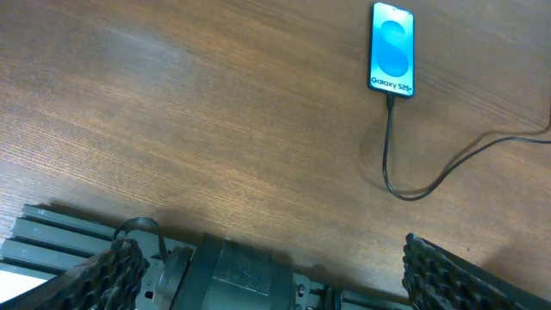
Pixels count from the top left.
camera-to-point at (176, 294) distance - 16 cm
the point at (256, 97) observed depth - 37 cm
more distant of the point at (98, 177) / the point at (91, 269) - The point at (98, 177)
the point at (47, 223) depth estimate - 28 cm
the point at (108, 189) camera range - 31 cm
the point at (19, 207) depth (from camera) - 28 cm
